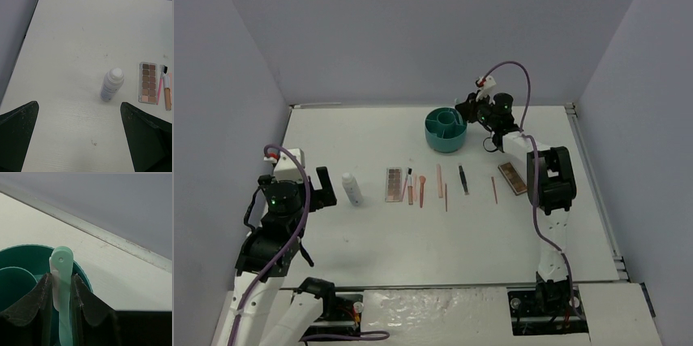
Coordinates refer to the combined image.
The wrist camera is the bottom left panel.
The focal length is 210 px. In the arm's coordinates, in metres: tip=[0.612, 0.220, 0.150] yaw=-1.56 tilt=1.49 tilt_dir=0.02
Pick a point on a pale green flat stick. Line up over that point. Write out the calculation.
Pale green flat stick: pixel (62, 282)
Where the gripper would land: (61, 278)
Offset right in the image ≈ 0.000 m
Offset up in the image ≈ -0.001 m
Image right, in the arm's axes = (cos(yaw), sin(yaw)) = (cos(-1.56), sin(-1.56)) = (0.011, -1.000)
Image up, in the arm's axes = (-sin(yaw), cos(yaw)) = (1.000, 0.011)
Move = offset right * image right + offset up * image up = 0.000 * (0.011, -1.000) + (-0.001) * (1.000, 0.011) = (-0.001, 0.000) m
Goal = tip + move = (0.612, 0.220) + (-0.001, 0.000) = (0.611, 0.220) m
Distance to move = sqrt((-0.001)^2 + 0.000^2) = 0.001 m
Lined up before the move (within 0.02 m)? 0.001 < 0.02, so yes
